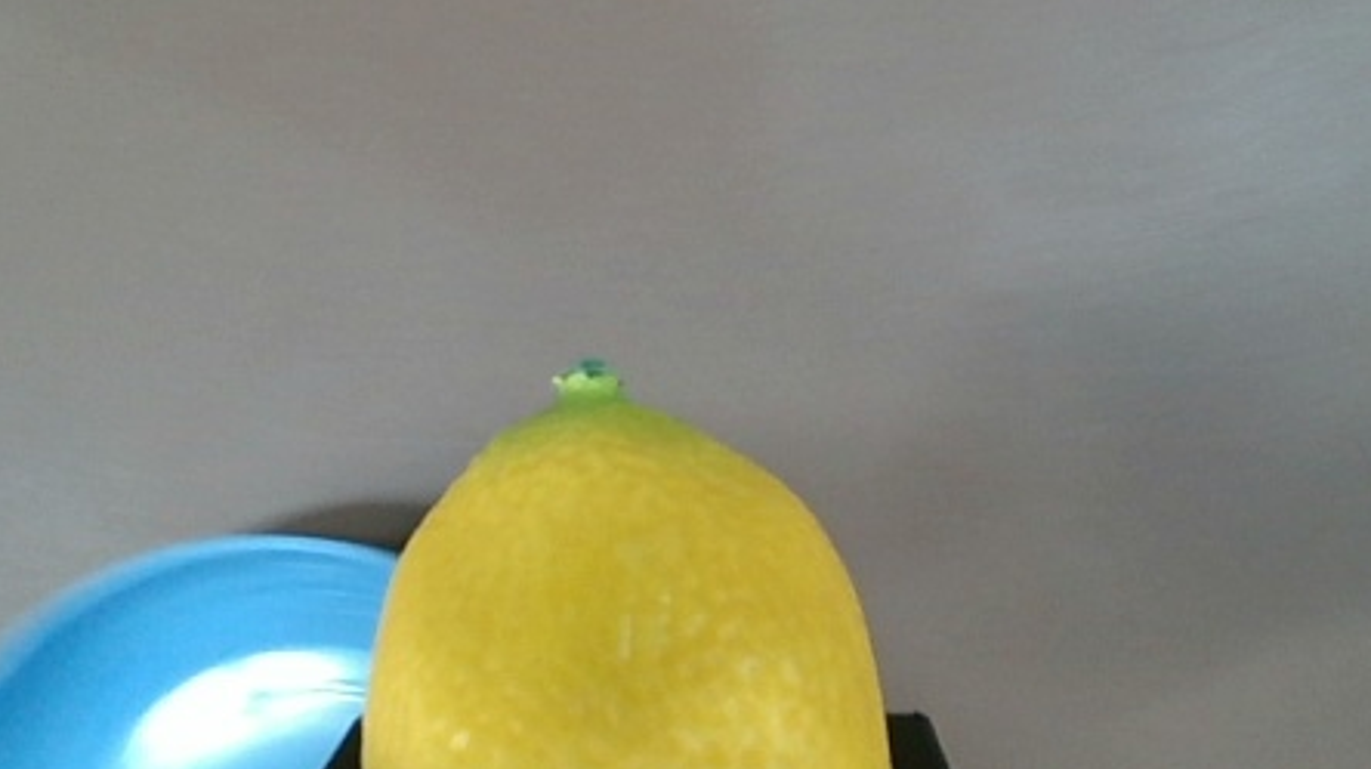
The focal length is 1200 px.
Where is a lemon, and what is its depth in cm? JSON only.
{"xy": [625, 690], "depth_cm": 12.1}
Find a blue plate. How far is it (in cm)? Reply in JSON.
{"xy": [115, 736], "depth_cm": 27.6}
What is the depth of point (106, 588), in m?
0.26
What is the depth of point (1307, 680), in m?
0.25
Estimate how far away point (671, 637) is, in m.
0.12
